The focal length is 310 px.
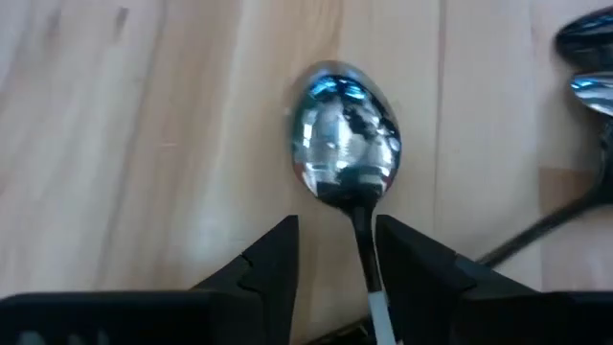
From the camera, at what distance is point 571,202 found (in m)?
0.121

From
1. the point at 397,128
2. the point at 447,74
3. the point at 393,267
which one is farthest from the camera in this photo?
the point at 447,74

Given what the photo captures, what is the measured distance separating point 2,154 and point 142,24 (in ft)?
0.240

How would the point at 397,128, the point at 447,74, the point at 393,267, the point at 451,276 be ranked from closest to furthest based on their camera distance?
the point at 451,276, the point at 393,267, the point at 397,128, the point at 447,74

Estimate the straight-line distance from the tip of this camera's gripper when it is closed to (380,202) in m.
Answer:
0.021

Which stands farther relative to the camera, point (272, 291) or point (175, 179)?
point (175, 179)

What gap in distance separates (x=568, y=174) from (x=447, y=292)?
0.339 ft

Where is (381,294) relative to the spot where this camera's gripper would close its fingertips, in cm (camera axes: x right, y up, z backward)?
(1.4, -2.0, 0.8)

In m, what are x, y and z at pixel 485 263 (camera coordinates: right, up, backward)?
(0.065, -0.032, -0.114)

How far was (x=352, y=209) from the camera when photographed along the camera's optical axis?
103 mm

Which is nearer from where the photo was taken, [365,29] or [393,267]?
[393,267]

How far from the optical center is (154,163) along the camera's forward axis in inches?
4.65

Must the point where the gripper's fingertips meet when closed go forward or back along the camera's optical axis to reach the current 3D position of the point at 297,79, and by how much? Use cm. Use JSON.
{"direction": "forward", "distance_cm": 1.9}

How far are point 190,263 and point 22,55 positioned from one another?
110mm

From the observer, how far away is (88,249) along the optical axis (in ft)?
0.362

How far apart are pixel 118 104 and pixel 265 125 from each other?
0.194 feet

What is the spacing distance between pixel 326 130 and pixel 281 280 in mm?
52

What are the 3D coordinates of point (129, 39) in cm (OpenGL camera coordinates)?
(-7.5, 5.7, -12.9)

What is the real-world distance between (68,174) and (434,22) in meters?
0.163

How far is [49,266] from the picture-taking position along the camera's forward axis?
0.108 m

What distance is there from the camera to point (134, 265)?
0.110 metres

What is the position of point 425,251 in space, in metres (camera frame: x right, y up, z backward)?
(0.029, -0.019, -0.076)

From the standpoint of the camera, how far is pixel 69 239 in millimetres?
111

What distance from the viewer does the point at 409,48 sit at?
13.4 centimetres

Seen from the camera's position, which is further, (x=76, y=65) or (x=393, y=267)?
(x=76, y=65)

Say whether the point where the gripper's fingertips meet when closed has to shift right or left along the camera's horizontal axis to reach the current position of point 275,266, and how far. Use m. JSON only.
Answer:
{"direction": "left", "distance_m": 0.018}

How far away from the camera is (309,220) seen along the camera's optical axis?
116 mm
